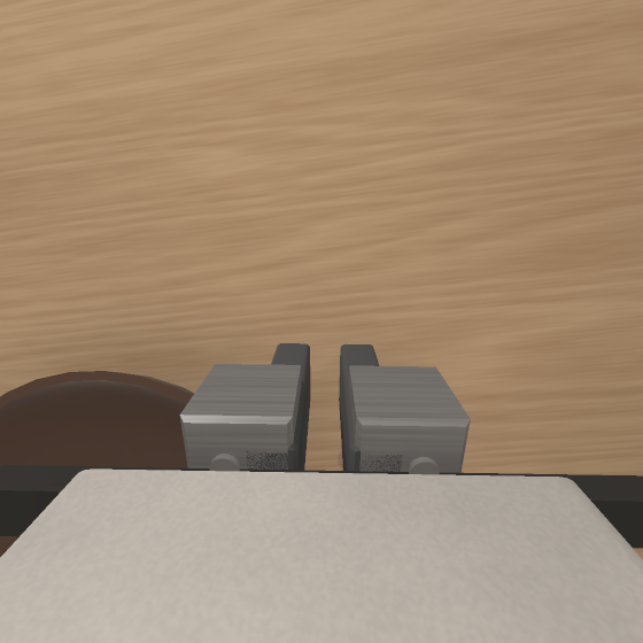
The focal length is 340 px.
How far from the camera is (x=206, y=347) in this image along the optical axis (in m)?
0.137

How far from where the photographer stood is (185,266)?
0.437 ft

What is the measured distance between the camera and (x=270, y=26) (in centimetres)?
12.0

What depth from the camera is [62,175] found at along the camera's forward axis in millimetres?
132

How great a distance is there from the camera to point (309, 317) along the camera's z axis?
13.2cm

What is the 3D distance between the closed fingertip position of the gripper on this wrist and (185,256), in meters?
0.071

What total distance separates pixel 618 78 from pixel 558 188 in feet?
0.126

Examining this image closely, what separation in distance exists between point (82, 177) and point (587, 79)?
0.602 ft

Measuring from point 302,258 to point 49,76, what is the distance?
0.115m

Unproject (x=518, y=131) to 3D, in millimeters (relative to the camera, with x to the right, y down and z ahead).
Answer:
(68, -66, 119)

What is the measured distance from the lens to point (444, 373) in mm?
132

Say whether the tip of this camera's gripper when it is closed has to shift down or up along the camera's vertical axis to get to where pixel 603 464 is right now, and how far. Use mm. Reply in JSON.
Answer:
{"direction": "down", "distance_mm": 38}

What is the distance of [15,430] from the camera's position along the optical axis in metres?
0.124

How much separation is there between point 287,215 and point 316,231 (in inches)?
0.48

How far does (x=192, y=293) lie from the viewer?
13.4cm

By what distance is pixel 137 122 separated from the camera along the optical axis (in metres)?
0.127

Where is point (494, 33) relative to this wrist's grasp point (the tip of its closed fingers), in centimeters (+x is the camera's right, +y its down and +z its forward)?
(5.7, -11.4, 0.1)

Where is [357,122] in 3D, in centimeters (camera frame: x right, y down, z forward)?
(1.3, -7.1, 12.2)

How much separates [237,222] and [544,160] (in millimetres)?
112

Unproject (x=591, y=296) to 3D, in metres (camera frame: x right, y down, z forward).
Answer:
(0.098, -0.009, 0.124)

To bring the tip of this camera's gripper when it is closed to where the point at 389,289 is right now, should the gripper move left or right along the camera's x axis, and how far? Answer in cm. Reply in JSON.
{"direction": "right", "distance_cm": 2.4}

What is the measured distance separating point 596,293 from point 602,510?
0.092 meters
